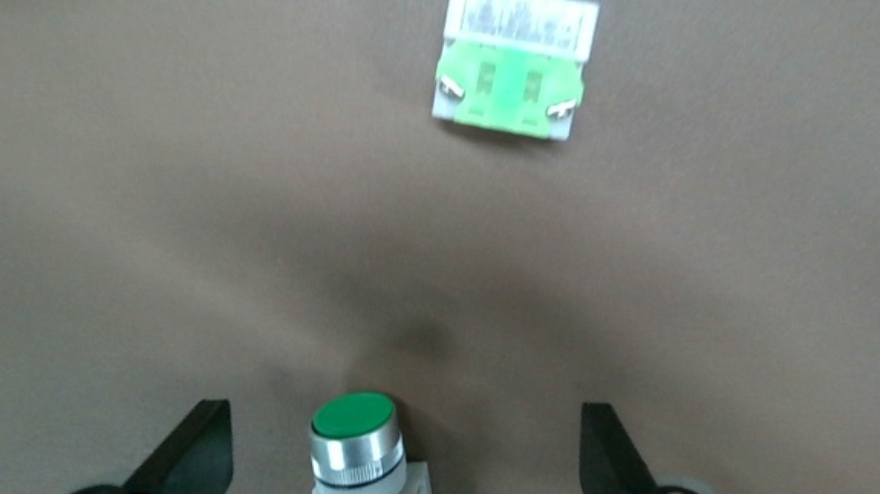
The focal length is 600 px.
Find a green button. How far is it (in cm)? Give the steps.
Position in the image: (360, 413)
Edges: (314, 428), (391, 402)
Size in pixels = √((391 - 314)² + (428 - 402)²) = 81 px
Actual size ≈ 2.4 cm
Distance = focal length · actual size / size in pixels = 600 · 2.4 / 81 = 17.8 cm
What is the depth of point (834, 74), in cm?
16.9
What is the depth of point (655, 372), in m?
0.187
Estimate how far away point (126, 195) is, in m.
0.186
